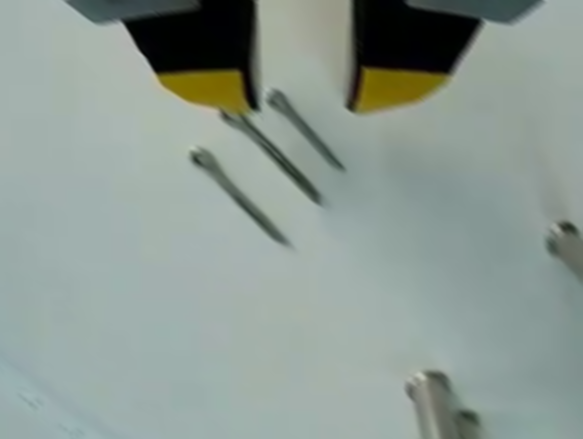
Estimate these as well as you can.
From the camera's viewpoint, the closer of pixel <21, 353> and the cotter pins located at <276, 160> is the cotter pins located at <276, 160>.
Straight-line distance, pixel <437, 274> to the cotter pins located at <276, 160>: 8.9 cm.
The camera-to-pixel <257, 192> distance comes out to 15.9 cm.
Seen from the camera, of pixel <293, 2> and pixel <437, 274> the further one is pixel <437, 274>.
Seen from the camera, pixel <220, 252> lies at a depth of 17.2 cm.
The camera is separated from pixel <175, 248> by 17.2 cm.
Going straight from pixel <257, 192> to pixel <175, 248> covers 4.8 cm.
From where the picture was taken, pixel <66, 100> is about 14.3 cm away.
